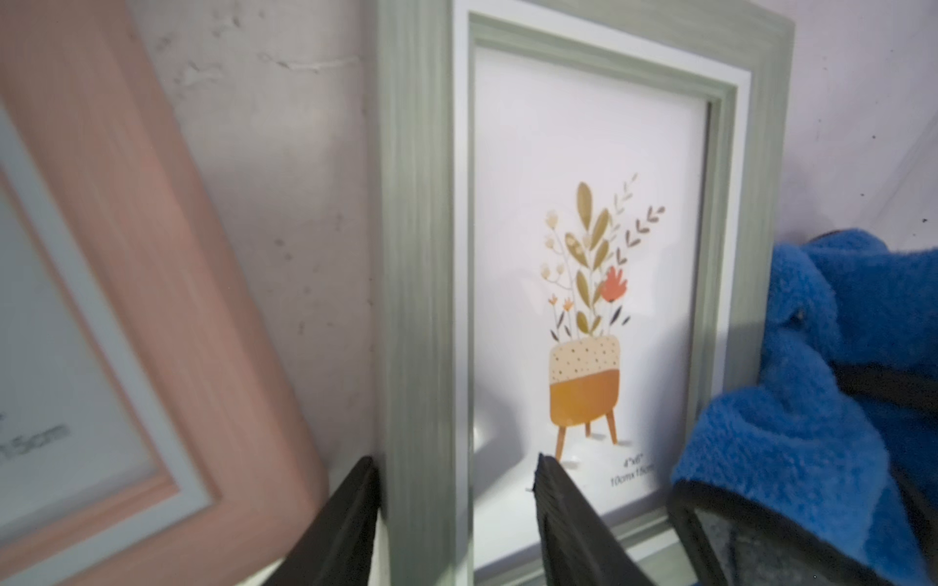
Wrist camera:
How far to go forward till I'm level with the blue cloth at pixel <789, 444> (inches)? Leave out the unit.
0.2
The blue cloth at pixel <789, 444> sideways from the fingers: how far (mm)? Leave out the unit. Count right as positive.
97
